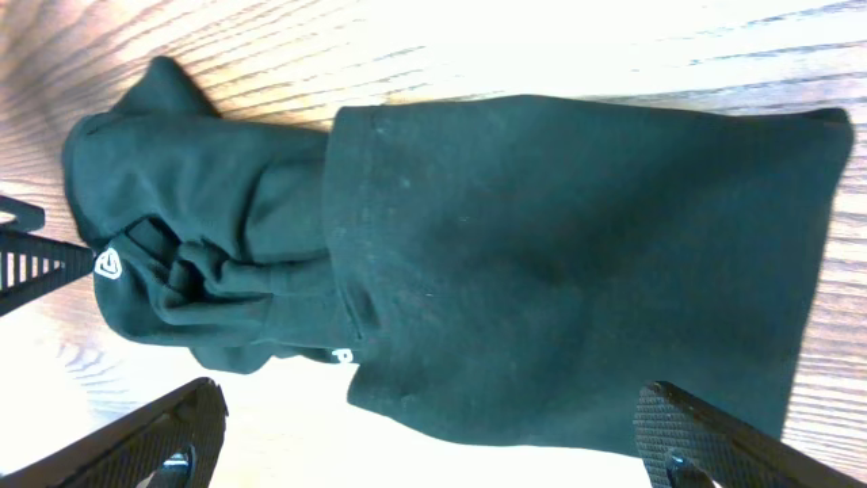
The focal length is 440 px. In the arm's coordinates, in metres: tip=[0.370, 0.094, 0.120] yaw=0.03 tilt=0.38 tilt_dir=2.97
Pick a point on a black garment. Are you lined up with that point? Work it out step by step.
Black garment: pixel (571, 243)
Spot straight below the gripper: (518, 251)
Offset right in the picture ~ 0.020 m
Offset up in the picture ~ 0.003 m
Picture right, in the arm's axes = (cos(yaw), sin(yaw)) = (cos(0.03), sin(0.03)) = (1.000, 0.030)
Picture up, in the arm's axes = (-sin(yaw), cos(yaw)) = (-0.030, 1.000)
Move = offset right * picture right + offset up * picture up = 0.020 * (1.000, 0.030) + 0.003 * (-0.030, 1.000) = (0.020, 0.004) m
New position = tip + move = (0.370, 0.094) + (0.020, 0.004) = (0.390, 0.098) m
Length of the move = sqrt(0.020**2 + 0.004**2) = 0.02040 m
Lined up (within 0.02 m)? 0.02040 >= 0.02, so no
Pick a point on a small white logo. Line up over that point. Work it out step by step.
Small white logo: pixel (106, 269)
Spot straight below the gripper: (518, 251)
Offset right in the picture ~ -0.231 m
Offset up in the picture ~ -0.038 m
Picture right, in the arm's axes = (cos(yaw), sin(yaw)) = (cos(0.03), sin(0.03)) = (1.000, 0.030)
Picture up, in the arm's axes = (-sin(yaw), cos(yaw)) = (-0.030, 1.000)
Move = offset right * picture right + offset up * picture up = -0.231 * (1.000, 0.030) + (-0.038) * (-0.030, 1.000) = (-0.230, -0.045) m
New position = tip + move = (0.370, 0.094) + (-0.230, -0.045) = (0.140, 0.049) m
Length of the move = sqrt((-0.230)**2 + (-0.045)**2) = 0.234 m
Lined up before moving (within 0.02 m)? 0.234 >= 0.02, so no
